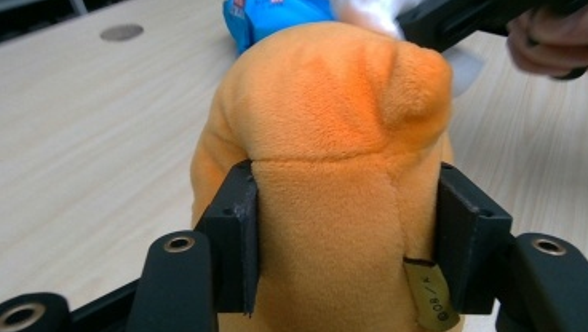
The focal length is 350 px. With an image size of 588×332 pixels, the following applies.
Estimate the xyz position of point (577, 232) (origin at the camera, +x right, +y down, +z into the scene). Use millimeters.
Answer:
(181, 42, 211)

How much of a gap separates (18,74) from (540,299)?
45.4cm

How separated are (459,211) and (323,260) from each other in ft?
0.106

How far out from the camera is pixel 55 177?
25.5 centimetres

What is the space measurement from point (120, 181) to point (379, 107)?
22.4 centimetres

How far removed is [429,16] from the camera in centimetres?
13.2

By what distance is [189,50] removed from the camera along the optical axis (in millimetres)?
390

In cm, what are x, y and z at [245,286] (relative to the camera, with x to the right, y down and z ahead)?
(-1.0, 2.5, 7.4)

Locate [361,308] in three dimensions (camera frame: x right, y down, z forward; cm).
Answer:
(1.6, 3.3, 8.0)

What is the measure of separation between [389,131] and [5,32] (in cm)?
225.6

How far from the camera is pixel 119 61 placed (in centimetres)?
37.4

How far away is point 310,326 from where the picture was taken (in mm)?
83

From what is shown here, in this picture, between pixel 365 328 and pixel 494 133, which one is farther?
pixel 494 133

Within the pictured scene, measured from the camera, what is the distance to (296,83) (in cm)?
8.6

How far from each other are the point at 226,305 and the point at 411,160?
0.053 m

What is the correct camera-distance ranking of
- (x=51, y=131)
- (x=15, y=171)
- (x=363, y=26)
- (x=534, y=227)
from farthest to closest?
(x=51, y=131) > (x=15, y=171) > (x=534, y=227) > (x=363, y=26)

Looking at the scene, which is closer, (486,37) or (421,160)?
(421,160)

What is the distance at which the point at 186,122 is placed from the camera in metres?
0.298

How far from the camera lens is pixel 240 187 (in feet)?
0.267

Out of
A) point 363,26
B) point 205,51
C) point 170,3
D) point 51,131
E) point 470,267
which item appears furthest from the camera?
point 170,3

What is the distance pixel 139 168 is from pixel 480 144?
26.4 cm

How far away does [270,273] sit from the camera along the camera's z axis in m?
0.085
